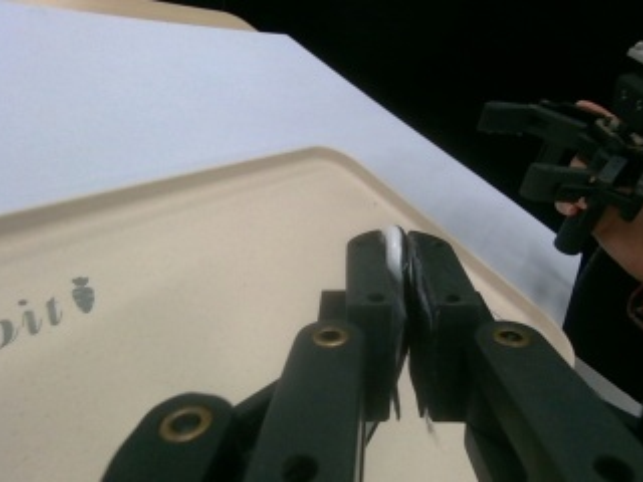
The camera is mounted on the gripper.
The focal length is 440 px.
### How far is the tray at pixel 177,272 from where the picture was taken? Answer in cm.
22.9 cm

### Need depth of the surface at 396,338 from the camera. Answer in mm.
81 mm

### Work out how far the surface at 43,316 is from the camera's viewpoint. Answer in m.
0.184 m

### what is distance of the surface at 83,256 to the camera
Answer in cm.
21.3 cm

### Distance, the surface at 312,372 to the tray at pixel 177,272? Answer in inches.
7.1 in

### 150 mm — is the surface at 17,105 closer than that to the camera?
no

